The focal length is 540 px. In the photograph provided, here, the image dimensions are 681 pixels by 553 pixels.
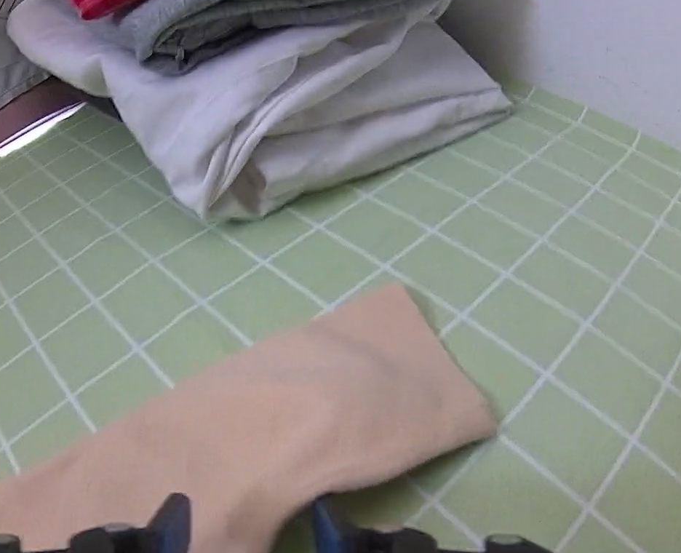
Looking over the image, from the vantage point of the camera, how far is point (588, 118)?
1.239 ft

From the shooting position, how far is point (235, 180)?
278 mm

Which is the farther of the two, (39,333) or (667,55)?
(667,55)

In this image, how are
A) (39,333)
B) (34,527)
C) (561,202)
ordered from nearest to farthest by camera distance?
(34,527) → (39,333) → (561,202)

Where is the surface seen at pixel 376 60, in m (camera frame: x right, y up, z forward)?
(0.024, 0.125, 0.298)

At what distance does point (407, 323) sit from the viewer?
0.233 m

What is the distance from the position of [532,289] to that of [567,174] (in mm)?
116

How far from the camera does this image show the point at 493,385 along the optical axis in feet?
0.702

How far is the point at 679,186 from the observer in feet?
1.053

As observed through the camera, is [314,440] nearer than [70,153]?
Yes

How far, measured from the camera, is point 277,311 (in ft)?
0.813

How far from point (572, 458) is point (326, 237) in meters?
0.162

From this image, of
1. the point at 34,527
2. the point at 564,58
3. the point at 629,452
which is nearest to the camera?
the point at 34,527

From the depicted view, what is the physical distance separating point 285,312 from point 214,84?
11.9cm

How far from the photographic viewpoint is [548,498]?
17.7 centimetres

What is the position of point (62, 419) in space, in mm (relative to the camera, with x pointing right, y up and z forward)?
(-120, -60, 209)

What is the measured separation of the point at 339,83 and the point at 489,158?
11.2 centimetres

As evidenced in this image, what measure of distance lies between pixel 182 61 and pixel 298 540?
0.230 meters

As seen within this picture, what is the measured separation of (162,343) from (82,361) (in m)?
0.040

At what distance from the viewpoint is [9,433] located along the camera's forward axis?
0.668 ft

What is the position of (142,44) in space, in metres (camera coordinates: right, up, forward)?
(-0.090, 0.117, 0.237)

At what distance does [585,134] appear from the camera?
1.200 feet

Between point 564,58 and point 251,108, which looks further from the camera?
point 564,58
